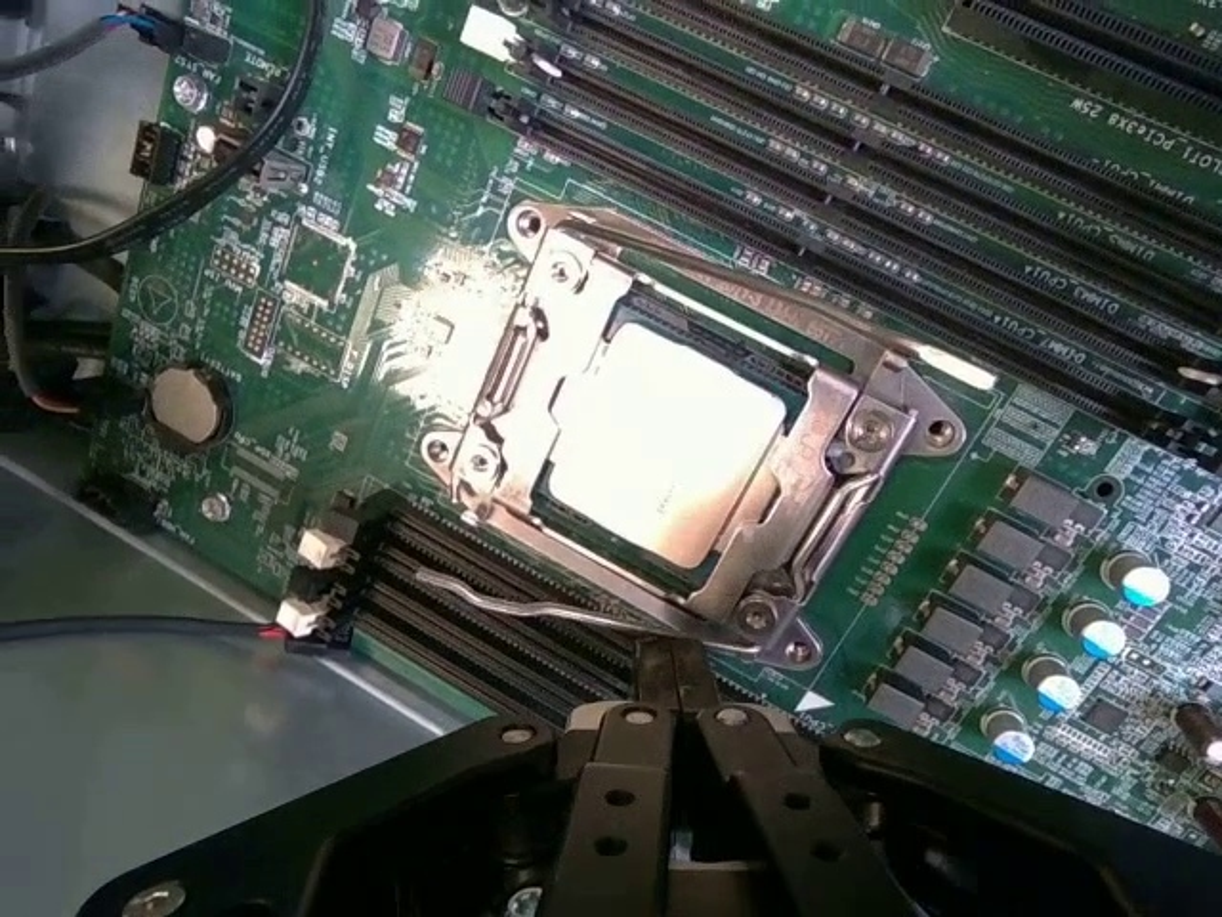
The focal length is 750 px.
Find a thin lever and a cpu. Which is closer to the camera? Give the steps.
Thin lever: at (533, 610), depth ≈ 17.8 cm
Cpu: at (661, 442), depth ≈ 15.5 cm
Depths: 15.5 < 17.8
Answer: cpu
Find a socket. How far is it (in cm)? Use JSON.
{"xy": [848, 430], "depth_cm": 14.7}
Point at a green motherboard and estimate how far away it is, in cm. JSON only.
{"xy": [268, 486], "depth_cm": 19.5}
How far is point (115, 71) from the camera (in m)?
0.193
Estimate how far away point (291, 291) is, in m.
0.179
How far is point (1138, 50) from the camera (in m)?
0.119
